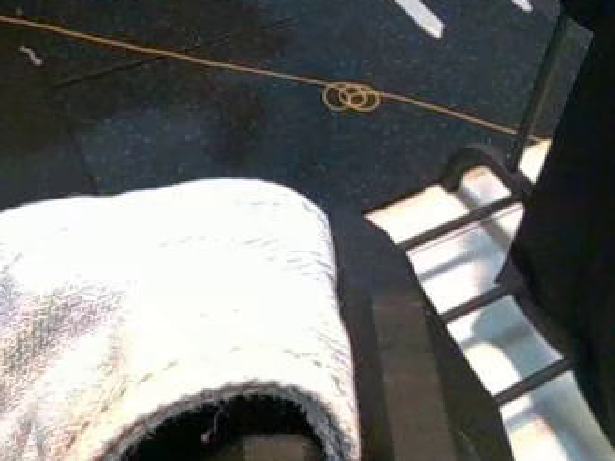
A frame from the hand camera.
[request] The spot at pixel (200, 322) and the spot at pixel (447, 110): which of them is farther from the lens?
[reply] It's the spot at pixel (447, 110).
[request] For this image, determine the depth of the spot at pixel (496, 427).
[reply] The depth is 7.4 cm.
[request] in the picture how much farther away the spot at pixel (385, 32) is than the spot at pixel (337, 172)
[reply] The spot at pixel (385, 32) is 18.8 cm farther back.
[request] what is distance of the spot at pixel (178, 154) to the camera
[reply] Roughly 111.0 cm from the viewpoint.
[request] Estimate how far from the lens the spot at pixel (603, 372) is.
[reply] 82.7 cm from the camera.
